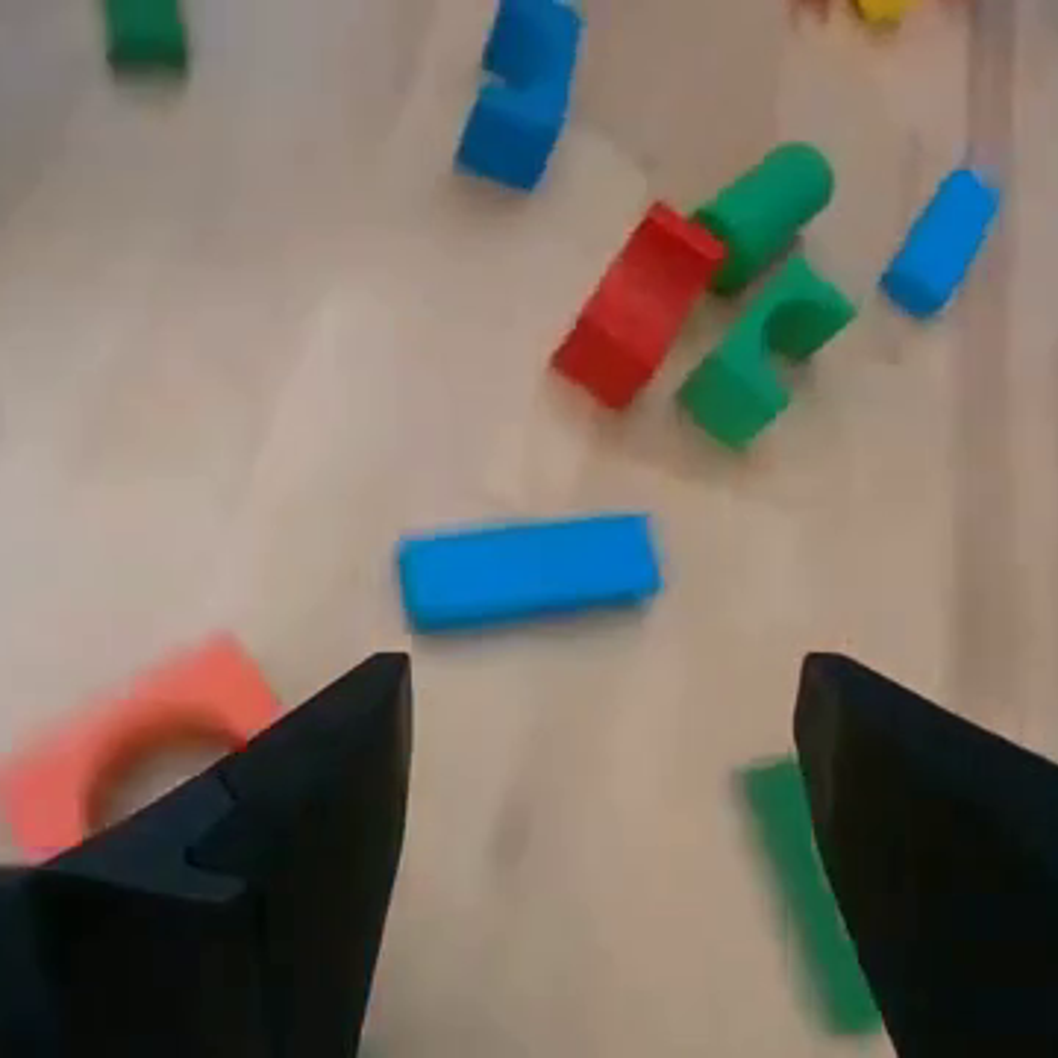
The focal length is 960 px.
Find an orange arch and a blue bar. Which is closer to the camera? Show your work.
Orange arch: at (145, 747), depth ≈ 22.3 cm
Blue bar: at (530, 568), depth ≈ 27.0 cm
Compare the depths: 22.3 < 27.0
Answer: orange arch
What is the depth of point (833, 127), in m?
0.402
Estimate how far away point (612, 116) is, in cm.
36.5
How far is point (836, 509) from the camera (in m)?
0.329
